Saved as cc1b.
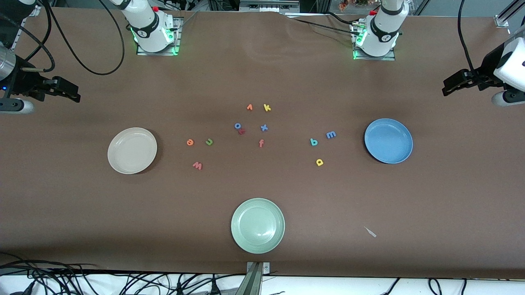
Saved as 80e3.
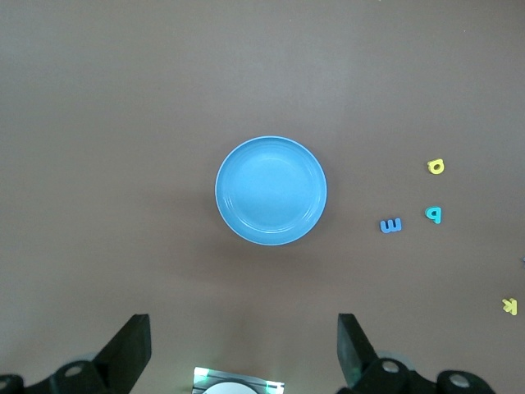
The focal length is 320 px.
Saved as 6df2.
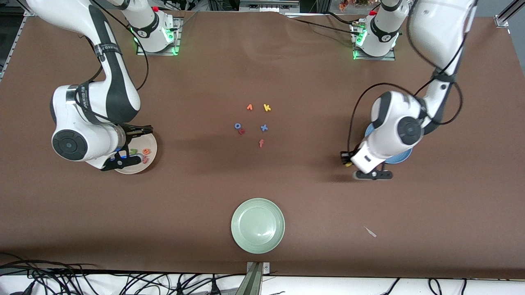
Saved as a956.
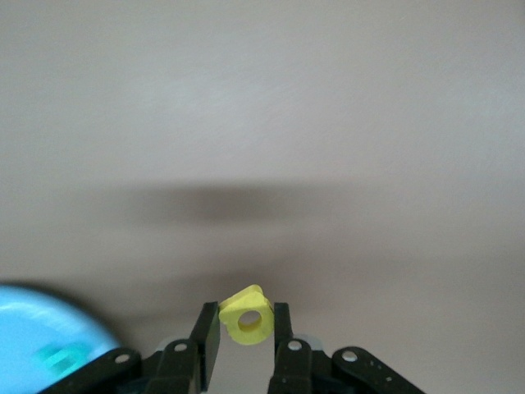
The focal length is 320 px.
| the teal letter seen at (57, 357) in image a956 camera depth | 236 millimeters |
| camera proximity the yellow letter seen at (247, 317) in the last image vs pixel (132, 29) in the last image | the yellow letter seen at (247, 317) in the last image |
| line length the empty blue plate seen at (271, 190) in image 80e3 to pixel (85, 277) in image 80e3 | 422 millimeters |
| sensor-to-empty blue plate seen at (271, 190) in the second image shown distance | 584 millimeters |
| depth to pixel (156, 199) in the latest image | 239 millimeters |
